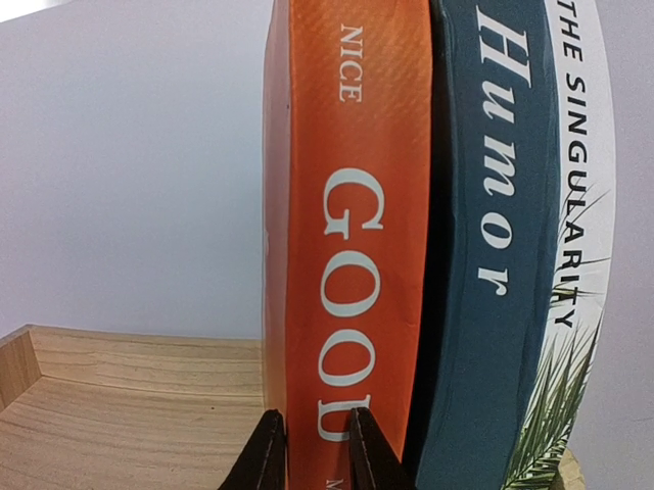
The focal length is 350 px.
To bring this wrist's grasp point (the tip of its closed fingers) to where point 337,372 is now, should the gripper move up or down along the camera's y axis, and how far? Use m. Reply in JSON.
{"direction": "up", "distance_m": 0.022}

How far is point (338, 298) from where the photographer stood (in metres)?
0.079

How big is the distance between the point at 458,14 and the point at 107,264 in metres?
0.485

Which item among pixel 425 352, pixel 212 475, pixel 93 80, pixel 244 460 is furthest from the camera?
pixel 93 80

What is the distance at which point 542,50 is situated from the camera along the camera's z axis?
84mm

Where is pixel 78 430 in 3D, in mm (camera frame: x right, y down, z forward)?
(-181, 138, 195)

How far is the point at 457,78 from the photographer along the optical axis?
0.262 feet

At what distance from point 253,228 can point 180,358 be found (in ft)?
0.691

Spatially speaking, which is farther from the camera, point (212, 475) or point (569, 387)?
point (212, 475)

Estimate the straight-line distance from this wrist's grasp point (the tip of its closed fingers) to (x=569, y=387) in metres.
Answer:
0.104

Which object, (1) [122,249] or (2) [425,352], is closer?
(2) [425,352]

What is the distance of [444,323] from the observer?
0.088m

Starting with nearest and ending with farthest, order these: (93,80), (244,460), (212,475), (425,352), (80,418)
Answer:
(244,460) → (425,352) → (212,475) → (80,418) → (93,80)

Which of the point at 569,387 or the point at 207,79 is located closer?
the point at 569,387

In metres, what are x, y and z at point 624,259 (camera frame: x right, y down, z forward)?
(0.397, 0.018, 0.338)

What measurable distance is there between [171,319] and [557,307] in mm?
447

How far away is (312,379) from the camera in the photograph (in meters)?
0.080

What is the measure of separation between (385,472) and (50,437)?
258 mm

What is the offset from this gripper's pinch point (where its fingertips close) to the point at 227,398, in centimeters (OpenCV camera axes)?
(-7.8, 7.8, 17.9)

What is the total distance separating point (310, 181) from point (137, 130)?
434mm

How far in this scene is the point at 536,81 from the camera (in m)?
0.085

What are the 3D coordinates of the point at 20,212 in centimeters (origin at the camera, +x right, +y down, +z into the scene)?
(-45.0, -5.0, 39.5)

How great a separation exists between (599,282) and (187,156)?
0.439 meters

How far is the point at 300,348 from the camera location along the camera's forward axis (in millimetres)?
79

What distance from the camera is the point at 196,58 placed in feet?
1.337

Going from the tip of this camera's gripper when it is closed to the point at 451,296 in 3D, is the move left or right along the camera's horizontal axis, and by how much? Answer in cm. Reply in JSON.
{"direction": "right", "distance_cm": 3.5}

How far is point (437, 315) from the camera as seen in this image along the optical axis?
8.8cm
